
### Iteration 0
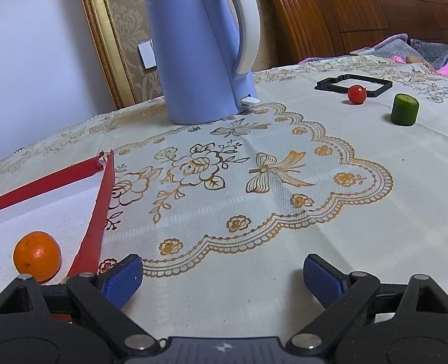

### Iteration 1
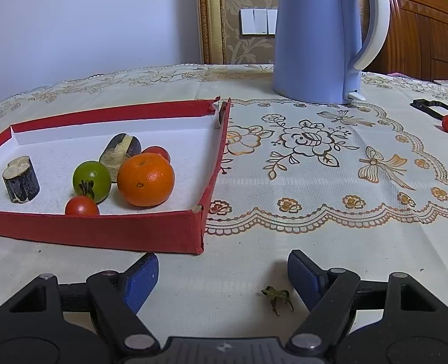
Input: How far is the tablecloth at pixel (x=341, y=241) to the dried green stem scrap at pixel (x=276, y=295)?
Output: About 6cm.
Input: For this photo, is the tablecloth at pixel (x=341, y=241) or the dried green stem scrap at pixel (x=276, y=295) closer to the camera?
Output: The dried green stem scrap.
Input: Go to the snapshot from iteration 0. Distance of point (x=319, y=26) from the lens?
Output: About 94cm.
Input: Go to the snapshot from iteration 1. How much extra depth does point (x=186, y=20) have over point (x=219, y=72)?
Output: About 30cm.
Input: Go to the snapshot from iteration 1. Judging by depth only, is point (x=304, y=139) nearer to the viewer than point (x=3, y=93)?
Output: Yes.
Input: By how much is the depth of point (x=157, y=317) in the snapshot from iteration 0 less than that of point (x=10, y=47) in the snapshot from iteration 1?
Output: 64cm.
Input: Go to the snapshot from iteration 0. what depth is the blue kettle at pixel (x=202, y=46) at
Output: About 36cm.
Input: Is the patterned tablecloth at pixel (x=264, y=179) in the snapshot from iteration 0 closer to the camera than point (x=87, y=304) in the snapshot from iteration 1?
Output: No.
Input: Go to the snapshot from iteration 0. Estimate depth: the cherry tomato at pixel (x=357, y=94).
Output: About 35cm.
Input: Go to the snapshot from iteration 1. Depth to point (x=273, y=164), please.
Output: About 26cm.
